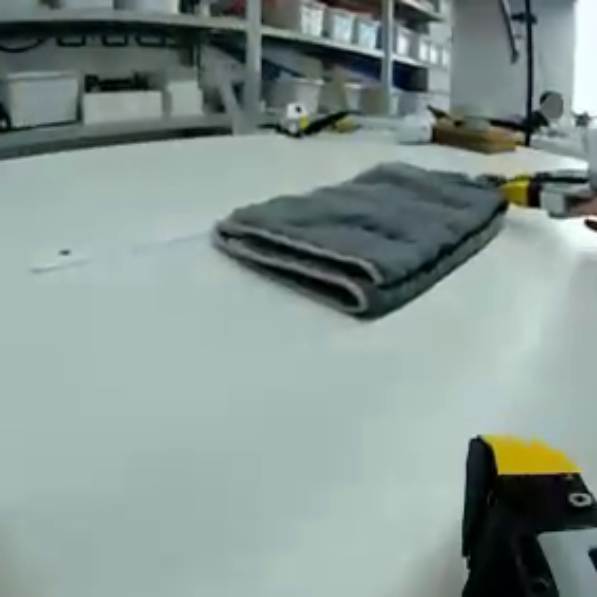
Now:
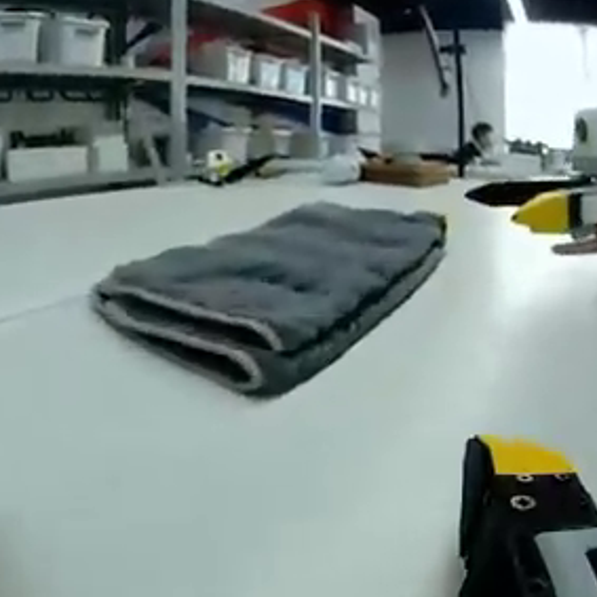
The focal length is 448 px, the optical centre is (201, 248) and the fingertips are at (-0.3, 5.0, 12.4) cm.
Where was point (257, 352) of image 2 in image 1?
[363, 283]
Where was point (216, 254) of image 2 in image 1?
[318, 203]
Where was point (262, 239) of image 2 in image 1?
[354, 193]
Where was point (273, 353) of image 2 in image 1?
[374, 285]
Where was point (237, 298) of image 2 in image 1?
[345, 241]
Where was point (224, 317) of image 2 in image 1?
[337, 255]
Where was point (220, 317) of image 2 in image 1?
[334, 255]
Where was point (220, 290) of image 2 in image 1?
[330, 233]
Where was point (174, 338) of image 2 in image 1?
[296, 270]
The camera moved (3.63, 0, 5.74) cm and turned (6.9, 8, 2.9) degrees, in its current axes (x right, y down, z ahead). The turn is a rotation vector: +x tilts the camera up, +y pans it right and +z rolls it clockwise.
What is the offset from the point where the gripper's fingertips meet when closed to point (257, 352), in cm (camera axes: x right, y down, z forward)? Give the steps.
Match in image 1: (363, 283)
Lens distortion: too large to triangulate
Estimated depth ~ 20.4 cm
Right of the camera = (x - centre x) * depth / focal length = (257 - 201) * 20.4 / 448 = 2.5 cm
Down from the camera = (y - centre y) * depth / focal length = (352 - 248) * 20.4 / 448 = 4.7 cm
From the fingertips = (right, down, depth) - fingertips = (2.5, 4.7, 20.4) - (-0.3, 5.0, 12.4) = (2.8, -0.3, 8.0) cm
If I closed now, would that point be between the fingertips? no
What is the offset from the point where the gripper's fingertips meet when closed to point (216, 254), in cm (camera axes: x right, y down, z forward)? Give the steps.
Match in image 1: (318, 203)
Lens distortion: too large to triangulate
Estimated depth ~ 32.2 cm
Right of the camera = (x - centre x) * depth / focal length = (216 - 201) * 32.2 / 448 = 1.1 cm
Down from the camera = (y - centre y) * depth / focal length = (254 - 248) * 32.2 / 448 = 0.4 cm
From the fingertips = (right, down, depth) - fingertips = (1.1, 0.4, 32.2) - (-0.3, 5.0, 12.4) = (1.4, -4.6, 19.8) cm
If I closed now, would that point be between the fingertips? no
